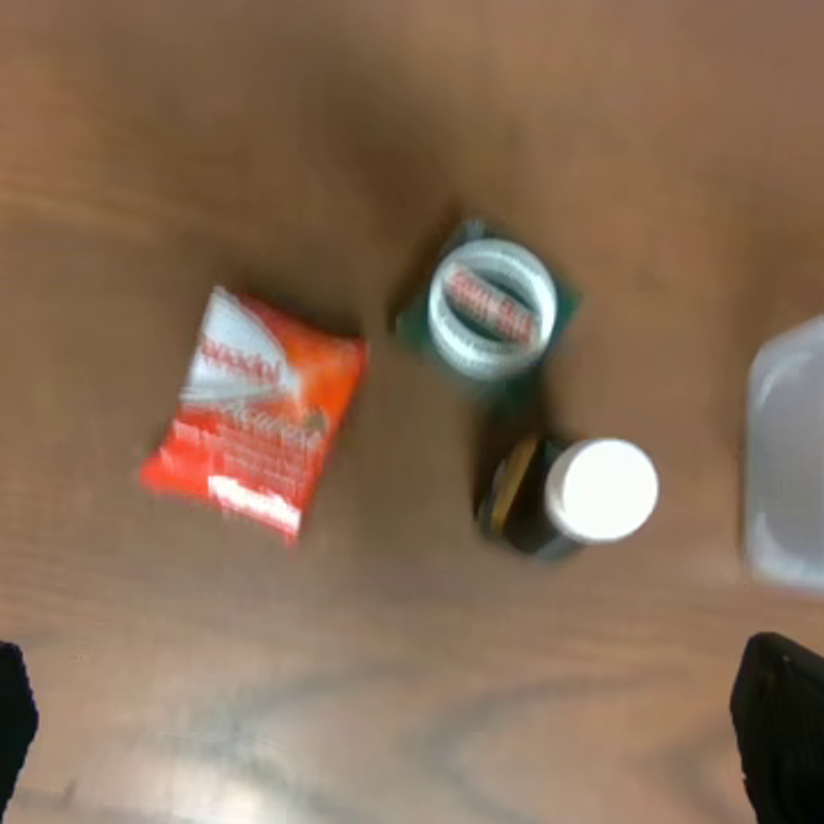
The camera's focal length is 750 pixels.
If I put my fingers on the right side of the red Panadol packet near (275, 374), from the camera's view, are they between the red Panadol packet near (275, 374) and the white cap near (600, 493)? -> Yes
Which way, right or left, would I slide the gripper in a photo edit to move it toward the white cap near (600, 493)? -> Right
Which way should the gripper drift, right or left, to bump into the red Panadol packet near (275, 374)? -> Left
